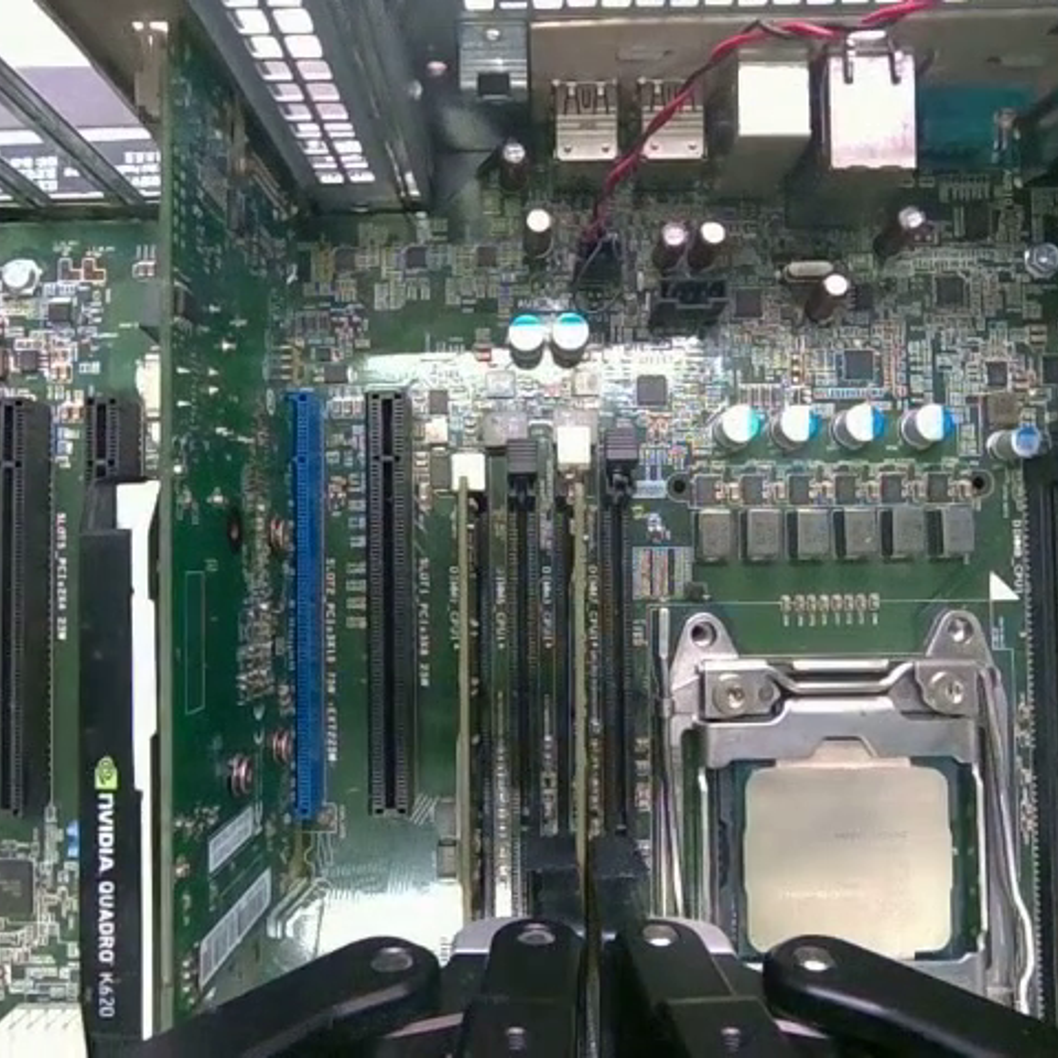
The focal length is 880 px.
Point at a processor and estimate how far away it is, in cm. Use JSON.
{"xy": [860, 849], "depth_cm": 18.2}
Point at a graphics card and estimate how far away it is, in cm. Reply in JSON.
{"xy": [117, 728], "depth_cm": 12.3}
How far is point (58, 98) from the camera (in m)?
0.150
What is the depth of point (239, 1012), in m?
0.092
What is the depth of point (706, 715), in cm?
18.5
